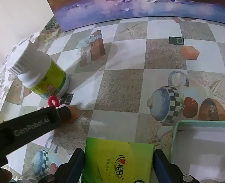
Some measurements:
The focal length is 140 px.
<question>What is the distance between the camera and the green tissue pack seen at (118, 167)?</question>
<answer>About 10.1 cm.</answer>
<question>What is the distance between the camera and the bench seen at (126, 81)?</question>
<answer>About 19.3 cm.</answer>
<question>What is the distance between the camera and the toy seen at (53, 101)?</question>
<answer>About 21.8 cm.</answer>
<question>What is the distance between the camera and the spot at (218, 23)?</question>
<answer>About 19.9 cm.</answer>
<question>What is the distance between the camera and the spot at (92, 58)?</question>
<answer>About 24.3 cm.</answer>
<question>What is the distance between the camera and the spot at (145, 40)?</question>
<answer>About 22.3 cm.</answer>
